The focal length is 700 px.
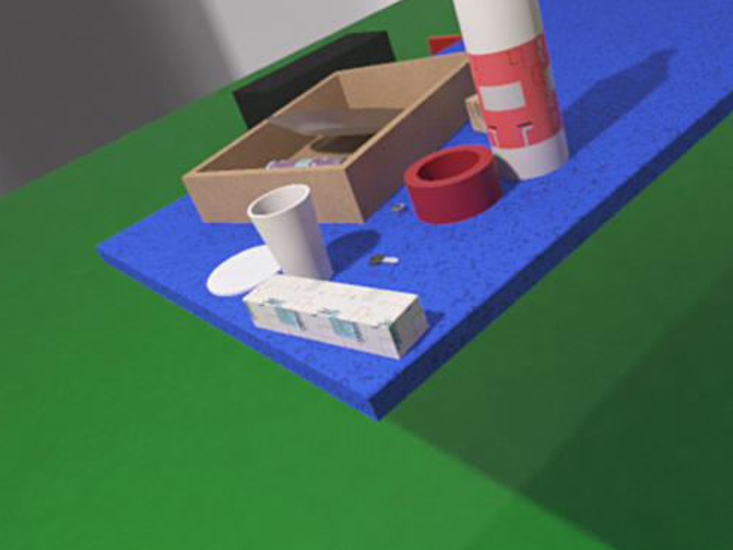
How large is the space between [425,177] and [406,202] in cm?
4.8

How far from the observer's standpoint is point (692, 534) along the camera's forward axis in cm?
117.6

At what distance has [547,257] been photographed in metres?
0.690

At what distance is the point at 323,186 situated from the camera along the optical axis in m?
0.866

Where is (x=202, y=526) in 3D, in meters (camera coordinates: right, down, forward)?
(-0.359, 0.554, 1.576)

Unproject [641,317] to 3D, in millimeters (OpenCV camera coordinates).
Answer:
(662, 102, 1677)

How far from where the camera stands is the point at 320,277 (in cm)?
75.9

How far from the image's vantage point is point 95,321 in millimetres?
2664

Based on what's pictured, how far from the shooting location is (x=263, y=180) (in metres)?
0.920

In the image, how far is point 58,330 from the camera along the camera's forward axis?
8.872 ft

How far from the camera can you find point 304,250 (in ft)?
2.414

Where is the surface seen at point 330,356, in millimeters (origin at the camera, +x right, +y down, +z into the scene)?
(-33, 74, 647)

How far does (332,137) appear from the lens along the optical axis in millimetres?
1187

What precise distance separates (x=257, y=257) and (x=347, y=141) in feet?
1.148

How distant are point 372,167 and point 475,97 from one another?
0.715 ft

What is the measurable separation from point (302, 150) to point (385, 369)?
25.75 inches

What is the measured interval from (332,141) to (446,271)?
528 millimetres
